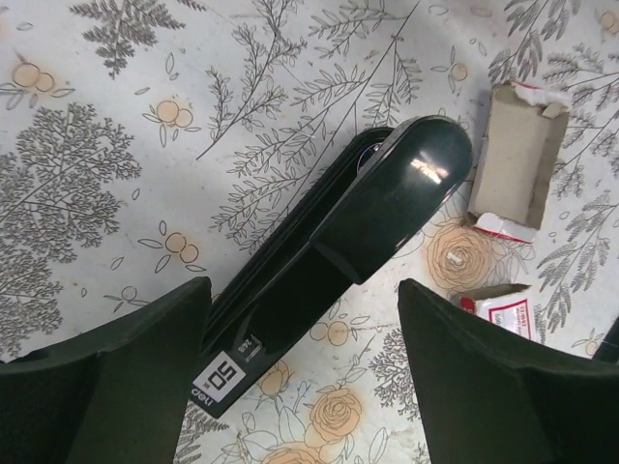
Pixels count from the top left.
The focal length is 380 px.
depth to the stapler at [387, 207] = 4.9 in
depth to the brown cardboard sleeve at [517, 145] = 8.1 in
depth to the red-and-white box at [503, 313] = 7.4 in
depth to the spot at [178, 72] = 6.8 in
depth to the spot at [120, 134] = 6.7 in
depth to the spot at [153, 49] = 6.7 in
